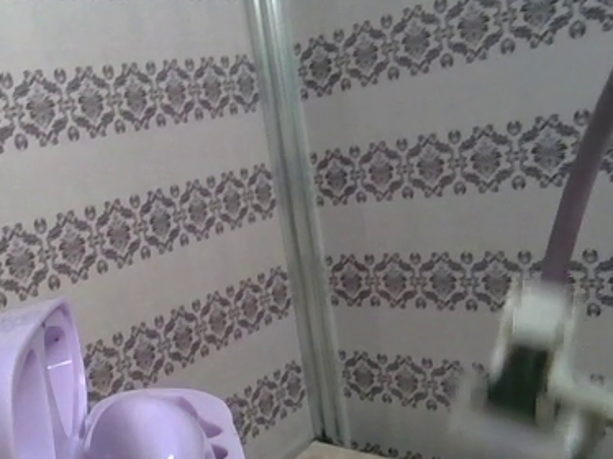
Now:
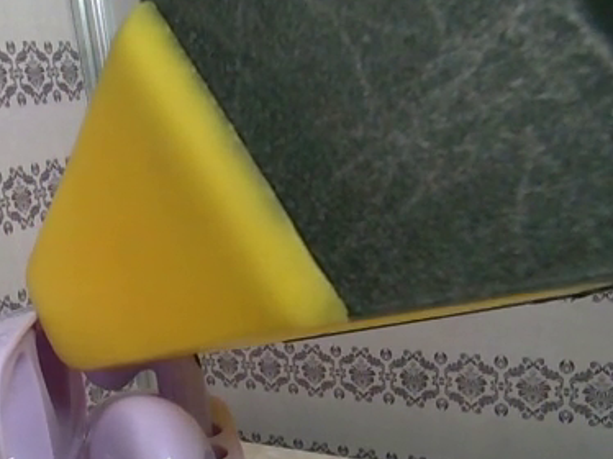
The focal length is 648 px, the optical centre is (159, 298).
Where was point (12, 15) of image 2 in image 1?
[191, 33]
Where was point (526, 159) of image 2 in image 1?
out of view
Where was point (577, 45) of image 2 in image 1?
out of view
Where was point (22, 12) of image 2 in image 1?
[200, 29]
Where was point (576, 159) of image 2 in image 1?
out of view
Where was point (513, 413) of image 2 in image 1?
out of view
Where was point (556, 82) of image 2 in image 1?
out of view
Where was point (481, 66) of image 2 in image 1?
out of view
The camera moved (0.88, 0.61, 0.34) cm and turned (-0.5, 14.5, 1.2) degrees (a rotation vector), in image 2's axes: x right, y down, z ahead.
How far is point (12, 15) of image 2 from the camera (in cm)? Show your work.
Match in image 1: (191, 33)
Lens distortion: small
Corrected for the turn = (191, 33) rotated by (0.5, -14.5, -1.2) degrees = (19, 22)
Parallax in x = 19 − 12 = 7 px, too small to triangulate
Depth ≈ 71.3 cm
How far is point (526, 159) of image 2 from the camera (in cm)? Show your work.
Match in image 1: out of view, so can't triangulate
Depth ≈ 5.1 cm
